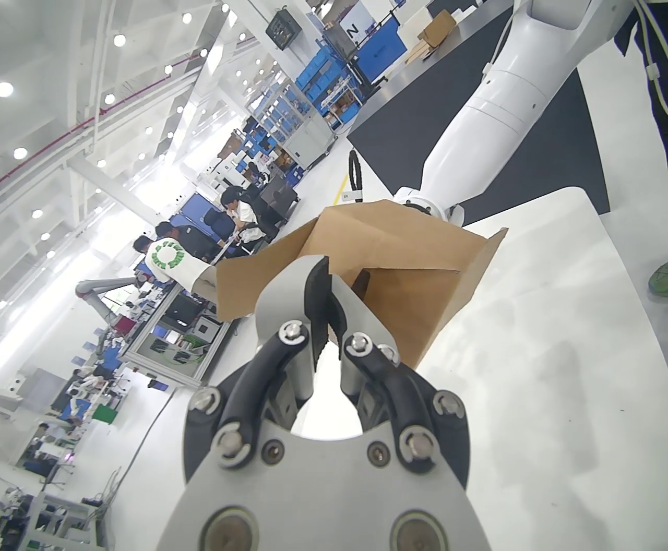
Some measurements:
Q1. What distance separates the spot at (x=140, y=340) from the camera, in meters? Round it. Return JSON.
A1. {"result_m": 2.47}

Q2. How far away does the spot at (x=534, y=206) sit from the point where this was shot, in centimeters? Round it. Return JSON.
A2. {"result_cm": 47}

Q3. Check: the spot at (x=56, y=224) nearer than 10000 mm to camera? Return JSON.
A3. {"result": true}

